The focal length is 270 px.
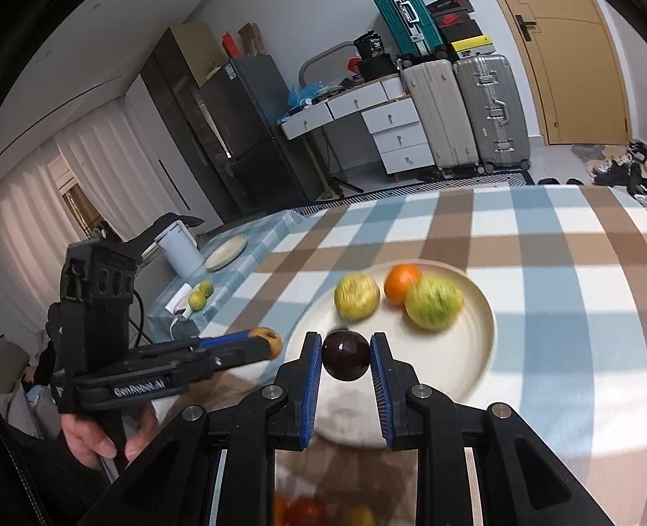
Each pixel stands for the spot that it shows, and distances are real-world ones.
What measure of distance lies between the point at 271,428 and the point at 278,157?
84.39 inches

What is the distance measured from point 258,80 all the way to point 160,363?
227.4cm

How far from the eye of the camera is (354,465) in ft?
0.515

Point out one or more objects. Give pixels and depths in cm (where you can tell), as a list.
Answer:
- dark plum [346, 355]: 11.5 cm
- tomato [305, 514]

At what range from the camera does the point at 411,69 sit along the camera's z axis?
1182 mm

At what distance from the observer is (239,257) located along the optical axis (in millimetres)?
900

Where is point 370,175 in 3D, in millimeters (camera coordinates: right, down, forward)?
(378, -725, 2091)

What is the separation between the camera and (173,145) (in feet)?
8.203

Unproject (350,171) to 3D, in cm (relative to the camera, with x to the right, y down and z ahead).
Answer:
(23.3, -83.7, 232.9)

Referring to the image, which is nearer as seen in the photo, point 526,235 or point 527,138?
point 526,235

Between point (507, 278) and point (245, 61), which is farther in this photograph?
point (245, 61)

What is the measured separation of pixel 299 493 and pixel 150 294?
1266 mm

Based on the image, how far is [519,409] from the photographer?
0.129 meters

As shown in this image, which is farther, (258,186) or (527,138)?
(258,186)

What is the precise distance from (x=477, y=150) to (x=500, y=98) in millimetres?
390

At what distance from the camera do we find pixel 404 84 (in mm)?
1313

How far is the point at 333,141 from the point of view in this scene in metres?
2.203

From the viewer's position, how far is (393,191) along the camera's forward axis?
5.604 ft
